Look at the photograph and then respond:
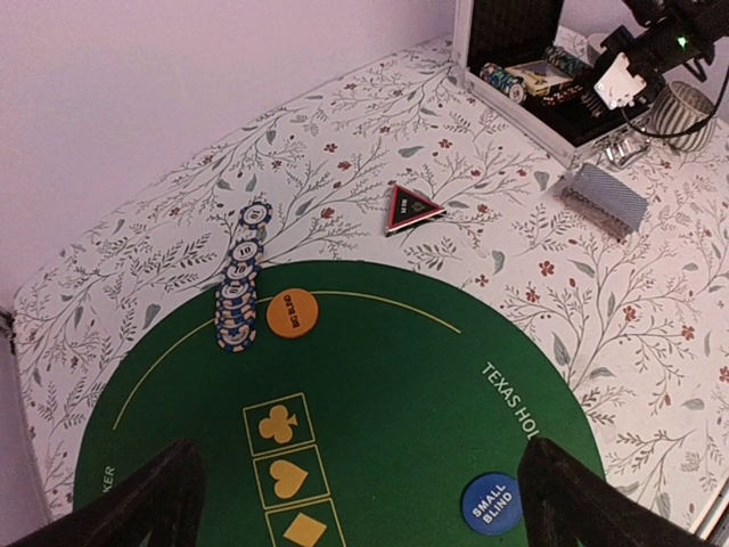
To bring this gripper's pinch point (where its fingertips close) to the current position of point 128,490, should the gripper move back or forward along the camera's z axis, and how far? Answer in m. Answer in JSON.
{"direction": "back", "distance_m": 0.031}

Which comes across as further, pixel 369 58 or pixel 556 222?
pixel 369 58

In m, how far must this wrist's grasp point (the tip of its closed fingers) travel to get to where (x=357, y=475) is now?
0.206

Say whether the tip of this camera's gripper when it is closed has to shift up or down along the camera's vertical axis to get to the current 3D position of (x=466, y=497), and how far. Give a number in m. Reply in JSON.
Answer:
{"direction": "down", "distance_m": 0.118}

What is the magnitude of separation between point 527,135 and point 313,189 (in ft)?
0.909

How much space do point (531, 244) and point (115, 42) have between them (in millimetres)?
506

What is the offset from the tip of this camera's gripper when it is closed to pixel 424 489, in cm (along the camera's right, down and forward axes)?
(4.7, 11.4, 16.4)

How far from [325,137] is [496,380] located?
0.356 metres

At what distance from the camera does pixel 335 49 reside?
52.2 cm

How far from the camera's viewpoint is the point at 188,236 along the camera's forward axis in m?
0.420

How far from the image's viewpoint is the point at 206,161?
491 mm

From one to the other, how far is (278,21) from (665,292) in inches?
22.21

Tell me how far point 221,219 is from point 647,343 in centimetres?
46.8

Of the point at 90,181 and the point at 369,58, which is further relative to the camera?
the point at 369,58

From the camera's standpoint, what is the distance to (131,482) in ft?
0.215

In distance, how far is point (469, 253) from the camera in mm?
365

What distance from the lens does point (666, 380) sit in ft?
0.881

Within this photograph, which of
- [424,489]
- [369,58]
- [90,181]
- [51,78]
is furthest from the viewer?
[369,58]

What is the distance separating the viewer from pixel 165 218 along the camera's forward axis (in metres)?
0.443

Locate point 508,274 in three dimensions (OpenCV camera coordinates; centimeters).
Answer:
(13.9, 0.5, 34.8)

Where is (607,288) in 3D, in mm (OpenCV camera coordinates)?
(239, 20, 325)

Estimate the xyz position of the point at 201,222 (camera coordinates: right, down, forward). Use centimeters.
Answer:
(-18.8, -5.4, 43.0)

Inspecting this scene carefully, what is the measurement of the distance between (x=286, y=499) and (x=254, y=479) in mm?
31

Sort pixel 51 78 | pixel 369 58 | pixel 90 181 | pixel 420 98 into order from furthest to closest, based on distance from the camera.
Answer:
pixel 369 58, pixel 420 98, pixel 90 181, pixel 51 78

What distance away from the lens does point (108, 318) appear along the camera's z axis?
37.4 centimetres

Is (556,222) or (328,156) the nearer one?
(556,222)

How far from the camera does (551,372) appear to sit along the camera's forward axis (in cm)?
29.2
